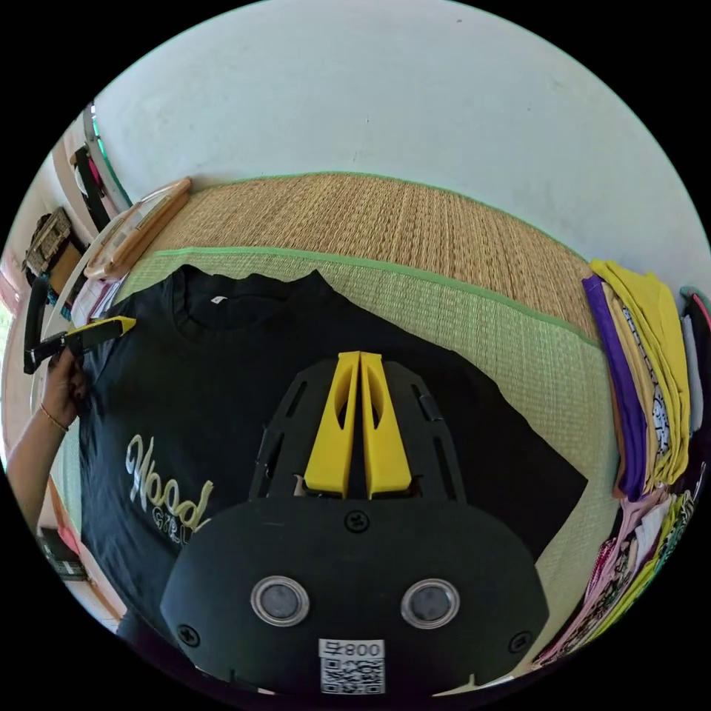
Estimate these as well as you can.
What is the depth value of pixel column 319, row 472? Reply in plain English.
From the lens, pixel column 319, row 472 is about 6.1 centimetres away.
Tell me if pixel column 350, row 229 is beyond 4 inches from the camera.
Yes.
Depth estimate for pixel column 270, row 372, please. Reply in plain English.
Pixel column 270, row 372 appears at a camera distance of 19.0 centimetres.
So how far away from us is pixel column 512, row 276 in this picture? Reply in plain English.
Pixel column 512, row 276 is at a depth of 22.1 centimetres.
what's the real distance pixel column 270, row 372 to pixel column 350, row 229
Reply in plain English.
Measured point to point, pixel column 270, row 372 and pixel column 350, row 229 are 21.2 centimetres apart.
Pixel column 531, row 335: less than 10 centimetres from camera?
No.
